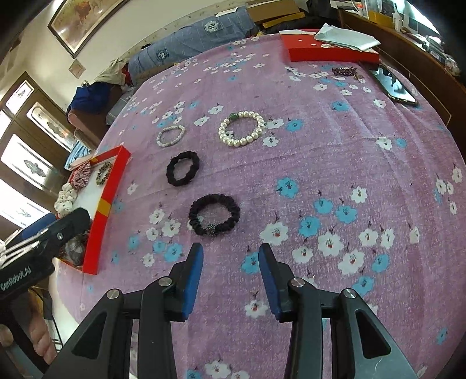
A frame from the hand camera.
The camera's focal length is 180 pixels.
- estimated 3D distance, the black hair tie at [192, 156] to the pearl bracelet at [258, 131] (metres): 0.098
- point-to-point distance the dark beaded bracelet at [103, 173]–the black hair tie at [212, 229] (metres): 0.329
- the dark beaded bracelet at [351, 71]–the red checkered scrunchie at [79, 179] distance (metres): 0.676
